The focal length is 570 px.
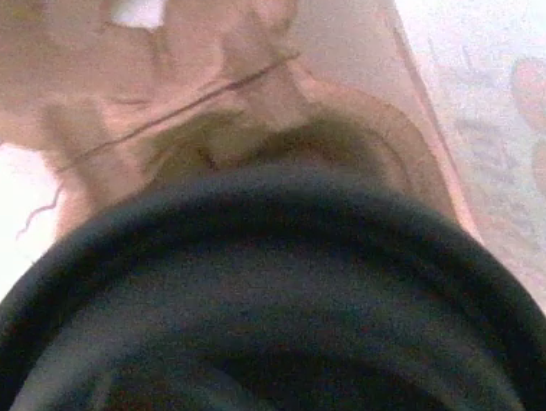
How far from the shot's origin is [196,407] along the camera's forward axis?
7.7cm

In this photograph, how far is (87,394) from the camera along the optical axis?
0.242 ft

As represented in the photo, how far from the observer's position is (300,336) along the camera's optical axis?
0.246ft

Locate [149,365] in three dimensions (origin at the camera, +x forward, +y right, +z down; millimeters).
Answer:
(74, -17, 21)

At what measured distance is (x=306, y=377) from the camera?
7.9cm

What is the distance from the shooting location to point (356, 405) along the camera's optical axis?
81mm

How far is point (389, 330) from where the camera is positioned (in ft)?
0.248

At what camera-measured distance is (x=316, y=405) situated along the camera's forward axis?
8.0 centimetres

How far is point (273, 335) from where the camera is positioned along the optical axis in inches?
2.94

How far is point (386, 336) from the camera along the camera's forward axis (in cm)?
7.5
